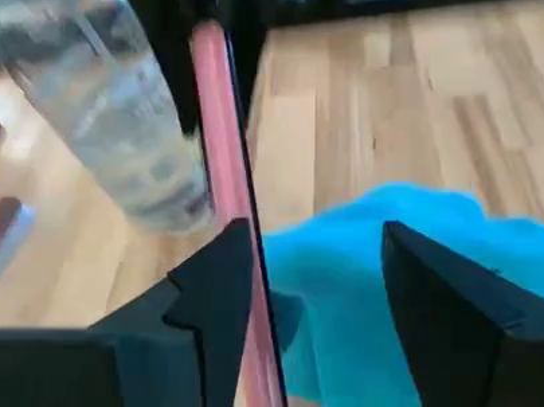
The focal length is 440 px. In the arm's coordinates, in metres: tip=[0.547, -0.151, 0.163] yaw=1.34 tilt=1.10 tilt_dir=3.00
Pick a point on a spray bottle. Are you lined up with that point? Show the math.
Spray bottle: pixel (90, 83)
Spot straight below the gripper: (351, 392)
Error right in the image ≈ -0.106 m
Error up in the image ≈ 0.110 m
Image right, in the arm's axes = (cos(yaw), sin(yaw)) = (cos(1.34), sin(1.34)) = (0.229, 0.973)
Image up, in the arm's axes = (-sin(yaw), cos(yaw)) = (-0.973, 0.229)
Move = error right × image right + error up × image up = -0.106 × (0.229, 0.973) + 0.110 × (-0.973, 0.229) = (-0.131, -0.078) m
Goal = tip + move = (0.547, -0.151) + (-0.131, -0.078) = (0.416, -0.229) m
Length of the move = √((-0.131)² + (-0.078)²) = 0.152 m
Lined up (within 0.02 m)? 0.152 ≥ 0.02, so no
